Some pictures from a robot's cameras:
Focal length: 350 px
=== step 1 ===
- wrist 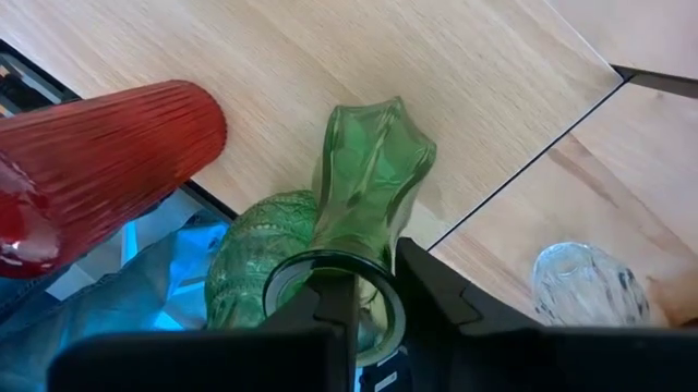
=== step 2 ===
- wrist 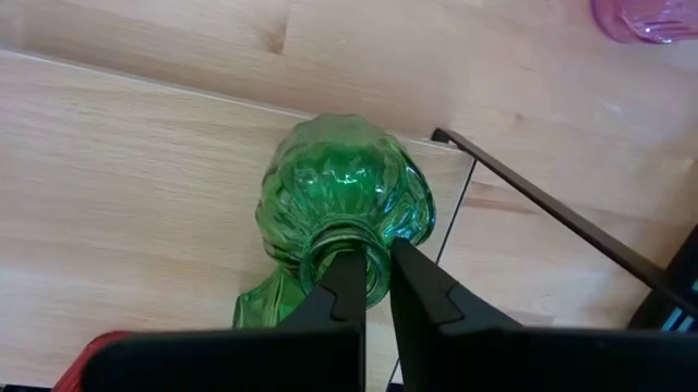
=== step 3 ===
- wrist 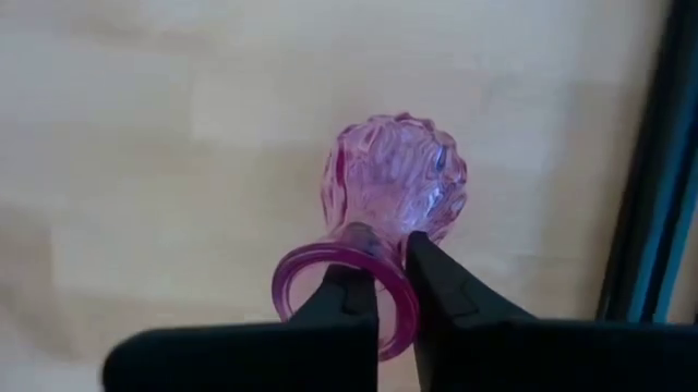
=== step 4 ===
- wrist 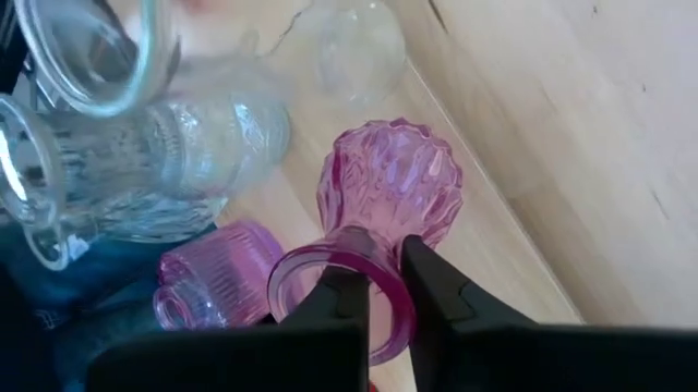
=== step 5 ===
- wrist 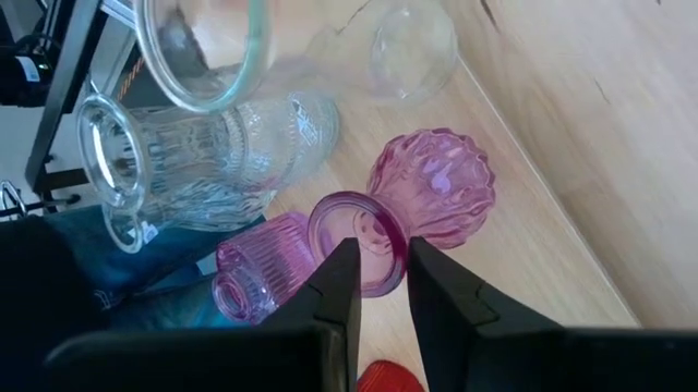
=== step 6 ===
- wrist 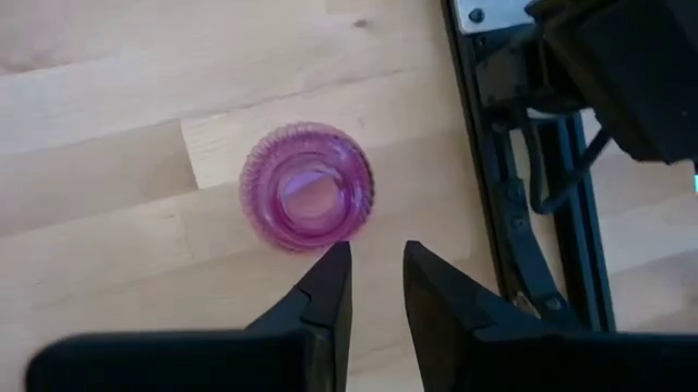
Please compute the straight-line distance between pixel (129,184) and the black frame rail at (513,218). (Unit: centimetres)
about 25.3 cm

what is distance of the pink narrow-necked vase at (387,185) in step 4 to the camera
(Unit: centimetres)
about 12.0 cm

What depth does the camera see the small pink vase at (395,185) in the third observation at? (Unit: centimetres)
about 11.5 cm

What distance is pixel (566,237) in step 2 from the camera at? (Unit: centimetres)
about 24.9 cm

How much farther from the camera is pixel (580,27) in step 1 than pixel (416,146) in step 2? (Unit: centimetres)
3.2 cm

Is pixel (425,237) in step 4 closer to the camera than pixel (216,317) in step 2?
yes

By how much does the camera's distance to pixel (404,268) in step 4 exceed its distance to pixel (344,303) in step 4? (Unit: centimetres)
about 2.1 cm

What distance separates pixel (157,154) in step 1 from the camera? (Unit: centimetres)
about 14.8 cm

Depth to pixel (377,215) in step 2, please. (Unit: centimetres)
about 11.0 cm

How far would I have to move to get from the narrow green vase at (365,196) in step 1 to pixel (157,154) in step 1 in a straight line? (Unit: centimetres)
about 9.4 cm

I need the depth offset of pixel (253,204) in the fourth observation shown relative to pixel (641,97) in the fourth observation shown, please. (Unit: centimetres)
about 8.1 cm

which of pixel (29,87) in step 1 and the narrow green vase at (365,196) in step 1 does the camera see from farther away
pixel (29,87) in step 1

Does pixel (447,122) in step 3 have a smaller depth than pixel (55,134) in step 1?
no

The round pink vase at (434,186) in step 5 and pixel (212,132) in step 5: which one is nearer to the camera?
the round pink vase at (434,186) in step 5

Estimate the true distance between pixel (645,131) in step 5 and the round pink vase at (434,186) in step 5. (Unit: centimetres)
about 14.7 cm

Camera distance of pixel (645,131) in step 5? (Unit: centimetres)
about 19.1 cm

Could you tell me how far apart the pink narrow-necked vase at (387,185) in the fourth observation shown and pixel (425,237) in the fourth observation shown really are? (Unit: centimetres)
about 2.2 cm

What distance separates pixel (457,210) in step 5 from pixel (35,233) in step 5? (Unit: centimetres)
about 65.5 cm

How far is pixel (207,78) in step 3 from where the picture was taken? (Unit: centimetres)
about 17.9 cm

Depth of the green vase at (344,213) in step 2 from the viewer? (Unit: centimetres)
about 10.8 cm

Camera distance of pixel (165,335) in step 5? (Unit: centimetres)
about 3.6 cm

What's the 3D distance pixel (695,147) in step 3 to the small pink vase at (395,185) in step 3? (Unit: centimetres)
about 16.1 cm

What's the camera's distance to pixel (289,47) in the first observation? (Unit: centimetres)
about 18.2 cm

